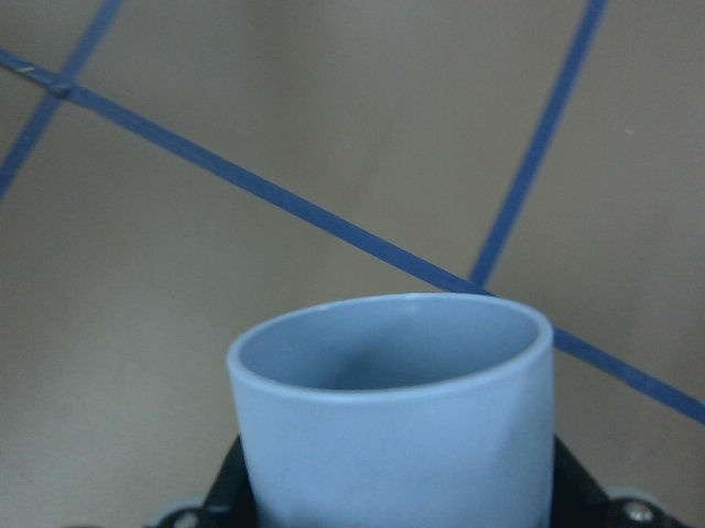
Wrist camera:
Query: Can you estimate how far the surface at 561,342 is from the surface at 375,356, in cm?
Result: 13.8 cm
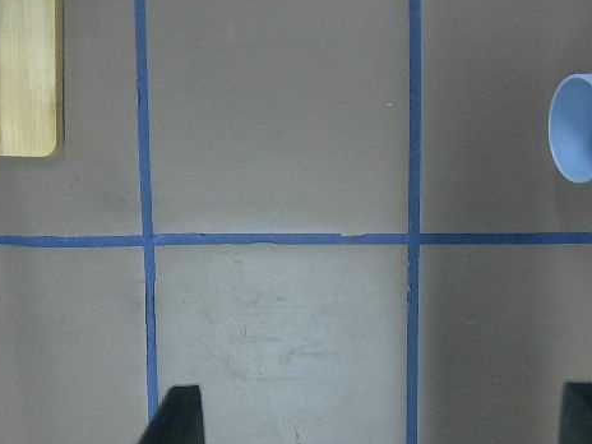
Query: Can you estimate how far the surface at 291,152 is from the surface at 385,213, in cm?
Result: 9.9 cm
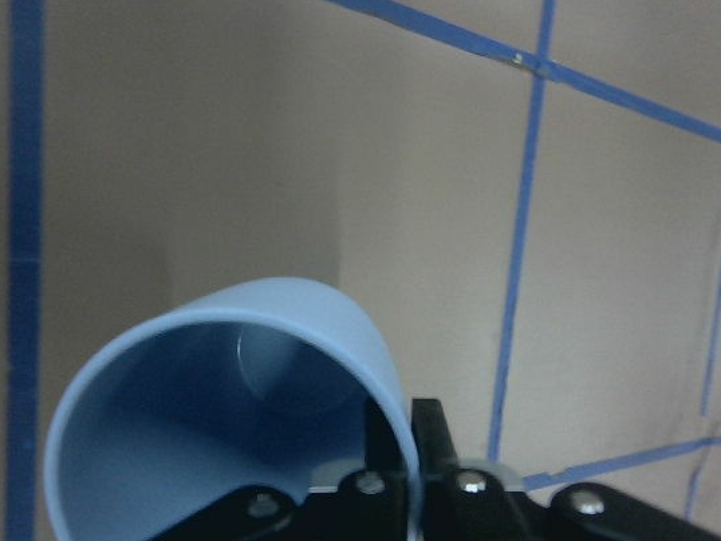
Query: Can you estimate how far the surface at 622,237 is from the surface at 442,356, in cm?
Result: 16.1 cm
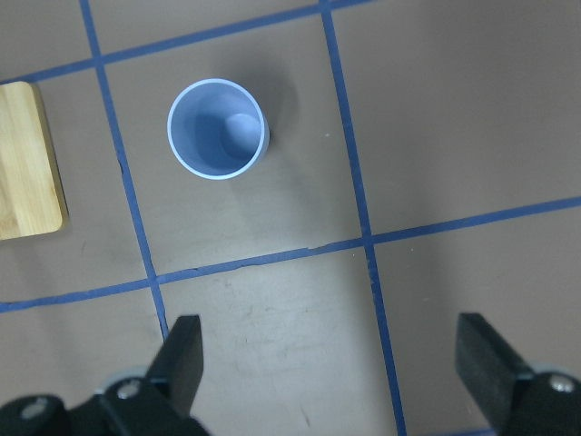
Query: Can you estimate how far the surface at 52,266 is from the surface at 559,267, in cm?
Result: 54.7 cm
